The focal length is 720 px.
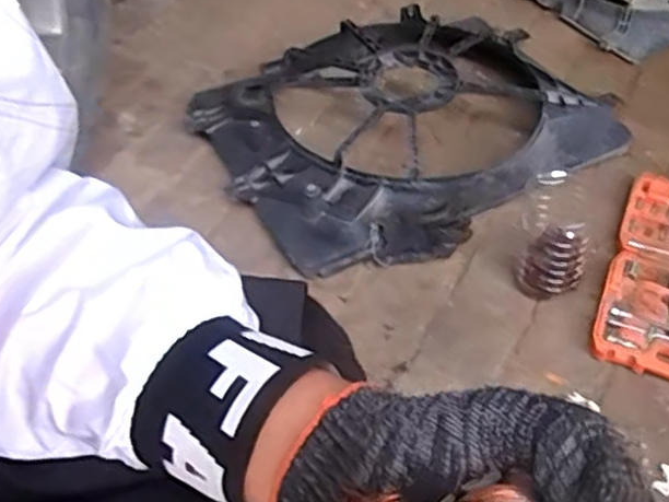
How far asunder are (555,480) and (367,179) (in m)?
0.908

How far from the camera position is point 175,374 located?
0.294 m

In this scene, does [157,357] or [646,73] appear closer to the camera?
[157,357]

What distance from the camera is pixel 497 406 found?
0.214 meters

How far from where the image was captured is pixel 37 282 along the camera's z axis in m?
0.322

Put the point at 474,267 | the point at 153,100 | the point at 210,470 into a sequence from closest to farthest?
the point at 210,470
the point at 474,267
the point at 153,100

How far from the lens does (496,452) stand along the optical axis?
0.212 m

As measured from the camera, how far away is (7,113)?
0.986 ft

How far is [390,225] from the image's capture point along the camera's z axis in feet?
3.389

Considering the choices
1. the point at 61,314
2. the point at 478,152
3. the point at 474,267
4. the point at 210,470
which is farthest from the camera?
the point at 478,152

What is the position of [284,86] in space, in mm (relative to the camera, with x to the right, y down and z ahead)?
(-84, -283, 1240)

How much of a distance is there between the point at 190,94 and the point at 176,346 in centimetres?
112.8

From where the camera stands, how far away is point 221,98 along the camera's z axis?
1.273 m

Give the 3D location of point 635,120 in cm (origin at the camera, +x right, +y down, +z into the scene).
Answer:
(55.0, -23.8, 126.2)

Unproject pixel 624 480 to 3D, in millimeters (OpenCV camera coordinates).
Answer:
(73, 58, 176)

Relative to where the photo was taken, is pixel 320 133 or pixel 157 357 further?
pixel 320 133

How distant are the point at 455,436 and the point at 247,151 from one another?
102.5 cm

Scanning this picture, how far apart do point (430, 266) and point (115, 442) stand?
0.788 meters

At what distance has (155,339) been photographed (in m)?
0.299

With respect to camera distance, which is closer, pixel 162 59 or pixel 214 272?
pixel 214 272

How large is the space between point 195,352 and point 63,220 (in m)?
0.096

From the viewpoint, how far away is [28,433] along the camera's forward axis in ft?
1.127

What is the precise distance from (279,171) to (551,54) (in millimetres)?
676
